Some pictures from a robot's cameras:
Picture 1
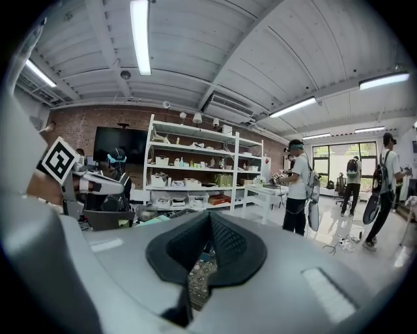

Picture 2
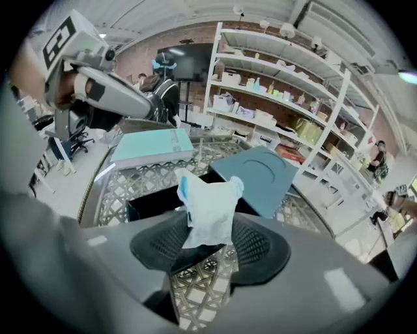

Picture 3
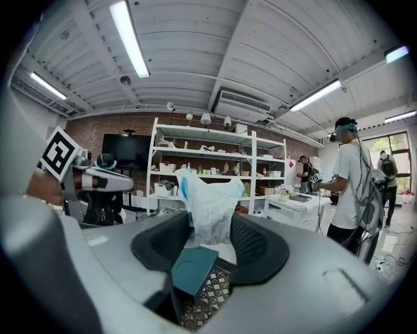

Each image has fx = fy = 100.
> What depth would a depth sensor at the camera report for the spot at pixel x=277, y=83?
4.5ft
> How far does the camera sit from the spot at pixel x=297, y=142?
9.9ft
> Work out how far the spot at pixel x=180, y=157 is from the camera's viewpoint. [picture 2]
1.0ft
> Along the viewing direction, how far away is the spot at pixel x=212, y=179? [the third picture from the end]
8.5ft
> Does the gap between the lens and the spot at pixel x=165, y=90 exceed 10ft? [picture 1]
no
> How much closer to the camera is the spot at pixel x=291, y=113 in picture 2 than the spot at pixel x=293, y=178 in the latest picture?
2.3ft
